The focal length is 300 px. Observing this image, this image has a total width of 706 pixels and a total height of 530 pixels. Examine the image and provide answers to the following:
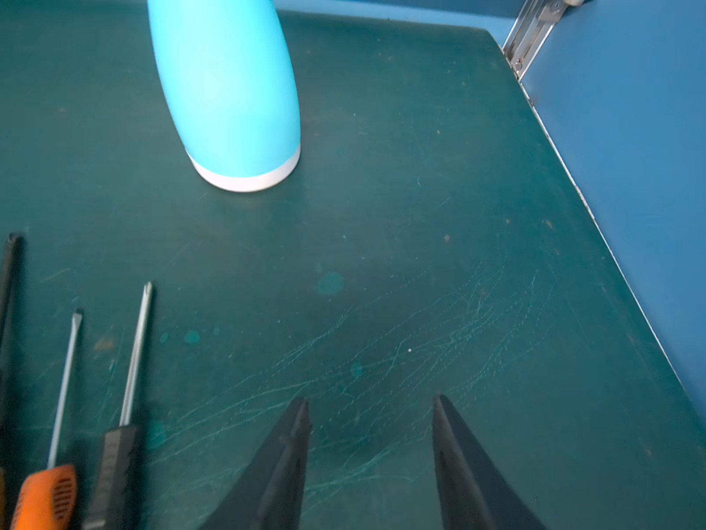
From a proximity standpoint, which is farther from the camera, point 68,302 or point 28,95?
point 28,95

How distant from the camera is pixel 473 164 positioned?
278mm

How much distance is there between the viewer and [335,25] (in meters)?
0.347

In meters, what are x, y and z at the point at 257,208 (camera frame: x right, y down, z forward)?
(-0.072, -0.040, 0.225)

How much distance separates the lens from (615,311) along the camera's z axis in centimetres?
23.0

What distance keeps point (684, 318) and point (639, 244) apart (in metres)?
0.069

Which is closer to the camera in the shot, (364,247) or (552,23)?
(364,247)

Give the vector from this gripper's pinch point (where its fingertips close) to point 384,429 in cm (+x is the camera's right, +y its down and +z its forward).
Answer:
(1.5, 4.0, 7.7)

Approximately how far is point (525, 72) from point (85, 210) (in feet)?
1.742

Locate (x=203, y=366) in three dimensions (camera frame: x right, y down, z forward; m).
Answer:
(-0.086, 0.054, 0.175)

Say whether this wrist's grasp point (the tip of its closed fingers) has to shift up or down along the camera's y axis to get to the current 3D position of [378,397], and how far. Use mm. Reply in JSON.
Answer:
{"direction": "down", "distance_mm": 26}

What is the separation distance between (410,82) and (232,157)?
22.2cm

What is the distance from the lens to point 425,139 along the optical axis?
0.284 metres

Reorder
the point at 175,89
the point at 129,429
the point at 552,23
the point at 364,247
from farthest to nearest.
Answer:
the point at 552,23
the point at 364,247
the point at 175,89
the point at 129,429

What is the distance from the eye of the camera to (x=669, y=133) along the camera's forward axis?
0.826 ft

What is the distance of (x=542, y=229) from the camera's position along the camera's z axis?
25.6cm

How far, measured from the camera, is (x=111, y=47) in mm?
278

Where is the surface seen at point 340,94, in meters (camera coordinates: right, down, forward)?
(-0.012, -0.159, 0.294)

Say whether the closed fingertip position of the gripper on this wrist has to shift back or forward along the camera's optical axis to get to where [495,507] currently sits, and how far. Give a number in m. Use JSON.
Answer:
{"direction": "back", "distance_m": 0.039}

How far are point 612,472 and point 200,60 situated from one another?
32.6 cm

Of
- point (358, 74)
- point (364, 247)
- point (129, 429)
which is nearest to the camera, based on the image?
point (129, 429)

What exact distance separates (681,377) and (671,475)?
0.313ft

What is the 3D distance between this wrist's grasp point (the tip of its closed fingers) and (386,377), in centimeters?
9.3

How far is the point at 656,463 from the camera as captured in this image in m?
0.186

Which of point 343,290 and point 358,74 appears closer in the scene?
point 343,290

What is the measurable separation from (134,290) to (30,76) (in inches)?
8.49

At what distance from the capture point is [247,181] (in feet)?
0.724
